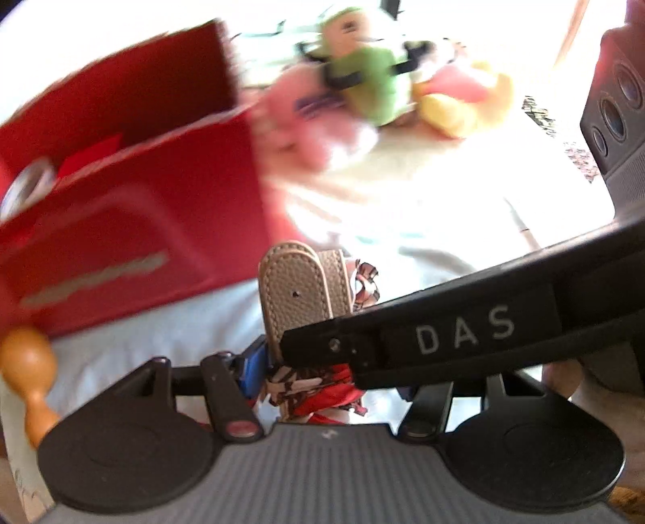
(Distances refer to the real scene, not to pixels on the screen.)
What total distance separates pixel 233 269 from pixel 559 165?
17.33 inches

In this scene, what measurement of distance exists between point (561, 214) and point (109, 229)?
0.415 meters

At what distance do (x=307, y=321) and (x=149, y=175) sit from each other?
9.6 centimetres

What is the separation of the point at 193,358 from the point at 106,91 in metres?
0.261

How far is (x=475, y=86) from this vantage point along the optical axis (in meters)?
0.267

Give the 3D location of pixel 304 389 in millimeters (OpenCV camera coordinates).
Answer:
(-12, 52, 120)

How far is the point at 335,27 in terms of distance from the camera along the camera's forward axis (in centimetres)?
21.4

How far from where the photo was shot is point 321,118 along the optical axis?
0.252 meters

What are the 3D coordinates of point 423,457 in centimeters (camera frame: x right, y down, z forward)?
(1.9, 3.9, 5.1)

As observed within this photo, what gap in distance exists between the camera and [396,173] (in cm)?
27.6

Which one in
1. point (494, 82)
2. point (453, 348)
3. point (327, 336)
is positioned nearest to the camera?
point (453, 348)

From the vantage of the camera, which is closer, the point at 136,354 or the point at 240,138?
the point at 240,138

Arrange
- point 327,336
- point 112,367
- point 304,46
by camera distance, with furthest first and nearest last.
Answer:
point 304,46 → point 112,367 → point 327,336

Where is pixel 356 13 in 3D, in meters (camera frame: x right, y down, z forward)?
(0.023, -0.238, 0.205)

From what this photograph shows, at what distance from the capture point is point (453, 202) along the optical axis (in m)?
0.264

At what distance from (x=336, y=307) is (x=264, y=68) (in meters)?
0.424

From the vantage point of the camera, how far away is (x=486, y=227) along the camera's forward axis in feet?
0.833

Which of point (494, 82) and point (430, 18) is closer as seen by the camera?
point (494, 82)

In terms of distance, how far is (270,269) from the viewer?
12.9 centimetres

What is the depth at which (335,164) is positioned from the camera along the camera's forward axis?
26.4 cm

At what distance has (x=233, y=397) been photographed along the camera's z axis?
7.3 centimetres

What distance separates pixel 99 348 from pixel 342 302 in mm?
198

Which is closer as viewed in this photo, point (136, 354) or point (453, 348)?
point (453, 348)
